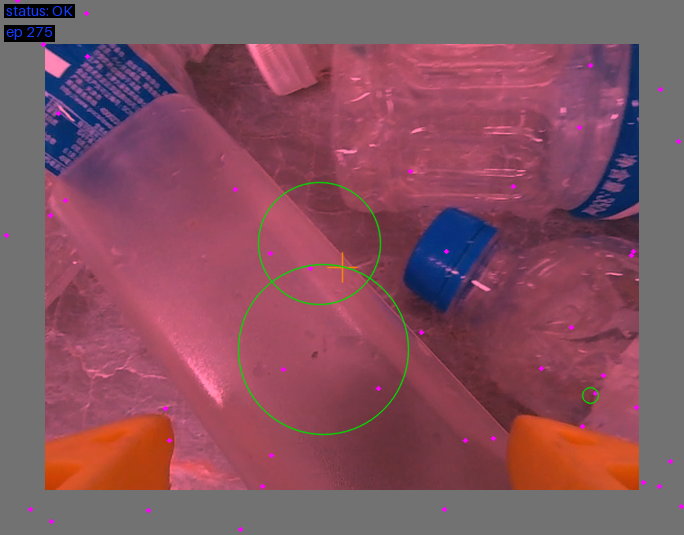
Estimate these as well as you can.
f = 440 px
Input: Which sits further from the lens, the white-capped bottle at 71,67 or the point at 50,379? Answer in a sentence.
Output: Comparing the white-capped bottle at 71,67 and the point at 50,379, the more distant object is the point at 50,379.
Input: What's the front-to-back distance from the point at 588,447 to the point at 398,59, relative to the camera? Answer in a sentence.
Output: The additional distance from the camera to the point at 398,59, beyond the point at 588,447, is 0.047 m.
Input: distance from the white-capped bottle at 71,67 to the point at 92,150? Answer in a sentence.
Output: The straight-line distance between the white-capped bottle at 71,67 and the point at 92,150 is 0.034 m.
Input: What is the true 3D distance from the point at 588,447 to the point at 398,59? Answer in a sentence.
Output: The point at 588,447 and the point at 398,59 sit about 0.104 m from each other.
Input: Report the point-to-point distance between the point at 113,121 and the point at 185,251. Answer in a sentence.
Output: As the crow flies, the point at 113,121 to the point at 185,251 is 0.066 m.
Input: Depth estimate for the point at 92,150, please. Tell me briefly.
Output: The point at 92,150 is at a depth of 0.129 m.
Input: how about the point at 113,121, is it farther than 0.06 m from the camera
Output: Yes.
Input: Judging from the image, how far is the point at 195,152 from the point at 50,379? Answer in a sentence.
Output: The distance of the point at 195,152 from the point at 50,379 is about 0.114 m.
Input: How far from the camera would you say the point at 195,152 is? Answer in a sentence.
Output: The z-distance from the camera to the point at 195,152 is 0.125 m.
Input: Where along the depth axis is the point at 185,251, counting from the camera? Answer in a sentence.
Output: From where the picture was taken, the point at 185,251 is about 0.117 m away.
